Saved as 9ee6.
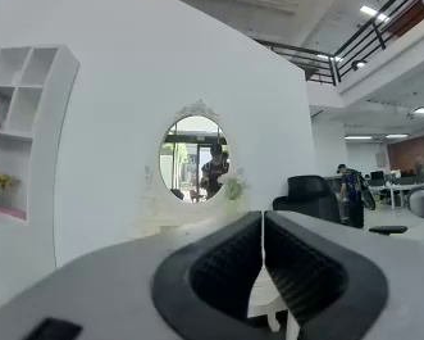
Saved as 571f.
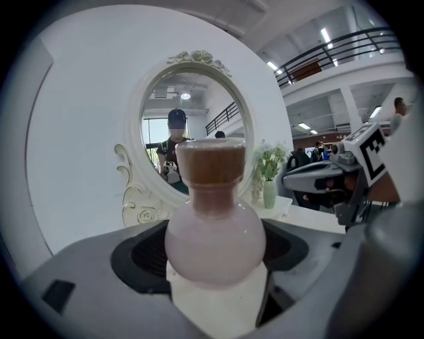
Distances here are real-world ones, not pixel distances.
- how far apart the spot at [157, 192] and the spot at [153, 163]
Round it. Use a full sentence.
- The actual distance between the spot at [157, 192] and the spot at [153, 163] is close to 0.1 metres.
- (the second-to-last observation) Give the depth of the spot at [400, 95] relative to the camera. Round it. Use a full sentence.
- The spot at [400, 95] has a depth from the camera of 2.5 metres.
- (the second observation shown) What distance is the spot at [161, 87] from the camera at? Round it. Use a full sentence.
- From where the picture was taken, the spot at [161, 87] is about 0.3 metres away.
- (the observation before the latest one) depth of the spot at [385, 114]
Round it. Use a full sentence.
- The camera depth at the spot at [385, 114] is 3.2 metres.
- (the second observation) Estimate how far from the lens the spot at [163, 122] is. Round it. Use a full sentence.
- Looking through the camera, the spot at [163, 122] is about 0.3 metres away.
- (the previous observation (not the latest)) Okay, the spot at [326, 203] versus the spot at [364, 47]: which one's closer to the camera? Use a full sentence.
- The nearer to the camera, of the spot at [326, 203] and the spot at [364, 47], is the spot at [326, 203].
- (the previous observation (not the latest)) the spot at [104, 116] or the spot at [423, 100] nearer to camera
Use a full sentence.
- Depth-wise, of the spot at [104, 116] and the spot at [423, 100], the nearer is the spot at [104, 116].
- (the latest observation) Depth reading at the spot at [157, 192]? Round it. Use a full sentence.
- The camera is separated from the spot at [157, 192] by 0.3 metres.
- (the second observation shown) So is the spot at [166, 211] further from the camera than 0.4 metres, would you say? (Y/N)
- N.
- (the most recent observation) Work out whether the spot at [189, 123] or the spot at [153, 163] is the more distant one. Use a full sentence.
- From the camera's viewpoint, the farther of the spot at [189, 123] and the spot at [153, 163] is the spot at [189, 123].
